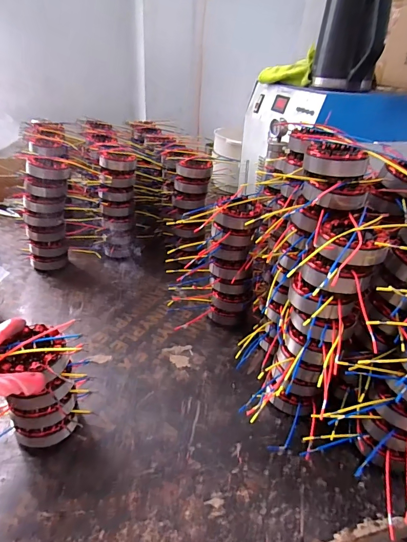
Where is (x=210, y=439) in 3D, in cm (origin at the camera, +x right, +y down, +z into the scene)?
(1.1, 24.7, 52.4)

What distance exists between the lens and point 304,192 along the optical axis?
51.6 centimetres

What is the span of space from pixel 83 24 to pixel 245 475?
6.924ft

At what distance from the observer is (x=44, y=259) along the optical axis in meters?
0.865

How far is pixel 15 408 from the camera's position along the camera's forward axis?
45.8cm

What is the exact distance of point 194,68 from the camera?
147.9 centimetres

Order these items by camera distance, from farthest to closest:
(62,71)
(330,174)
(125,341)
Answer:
(62,71), (125,341), (330,174)

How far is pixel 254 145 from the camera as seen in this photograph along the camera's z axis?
3.529 feet

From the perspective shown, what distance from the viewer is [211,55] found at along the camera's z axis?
4.761ft

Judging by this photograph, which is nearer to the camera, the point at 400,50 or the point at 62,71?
the point at 400,50

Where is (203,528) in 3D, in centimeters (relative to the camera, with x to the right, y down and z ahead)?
(0.0, 30.6, 42.4)

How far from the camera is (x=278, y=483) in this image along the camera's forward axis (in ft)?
1.557

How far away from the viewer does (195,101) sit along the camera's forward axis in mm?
1542

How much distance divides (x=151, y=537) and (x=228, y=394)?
0.765 feet

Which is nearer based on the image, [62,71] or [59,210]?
[59,210]

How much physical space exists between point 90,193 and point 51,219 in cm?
12.4

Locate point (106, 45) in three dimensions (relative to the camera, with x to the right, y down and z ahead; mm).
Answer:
(-513, -1191, 1886)

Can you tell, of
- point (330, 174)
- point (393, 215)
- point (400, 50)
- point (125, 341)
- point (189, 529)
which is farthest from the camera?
point (400, 50)

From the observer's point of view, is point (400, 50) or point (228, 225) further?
point (400, 50)

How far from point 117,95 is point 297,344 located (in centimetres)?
197.1

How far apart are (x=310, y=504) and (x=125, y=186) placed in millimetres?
739

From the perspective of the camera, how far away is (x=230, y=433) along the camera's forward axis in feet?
1.752

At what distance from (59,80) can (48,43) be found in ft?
0.552
